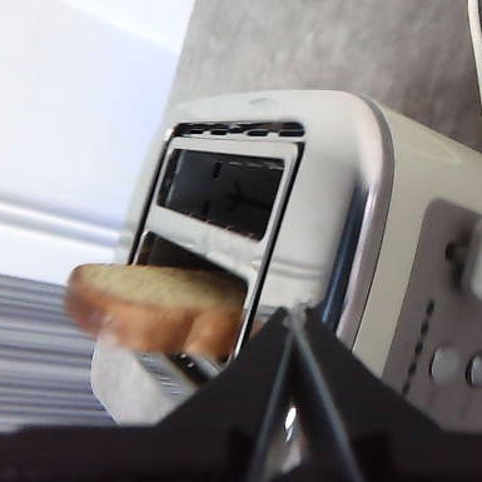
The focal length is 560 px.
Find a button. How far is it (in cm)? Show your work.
Location: (478, 369)
Edge pixels: (478, 353), (478, 386)
Apparent span = 386 - 353 = 33 px
True span ≈ 1.4 cm
Distance from the camera = focal length · true span / apparent span = 560 · 1.4 / 33 = 23.8 cm
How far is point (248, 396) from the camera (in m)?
0.09
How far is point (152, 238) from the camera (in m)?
0.35
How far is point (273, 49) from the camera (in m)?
0.70
